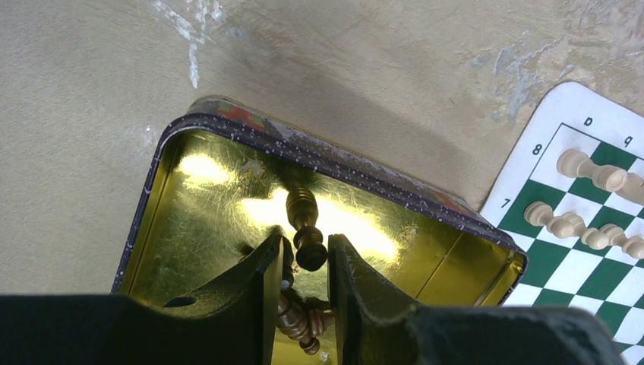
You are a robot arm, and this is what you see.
Question: Robot, how far are your fingertips from the green-and-white checked board at pixel (578, 277)?
Answer: about 233 mm

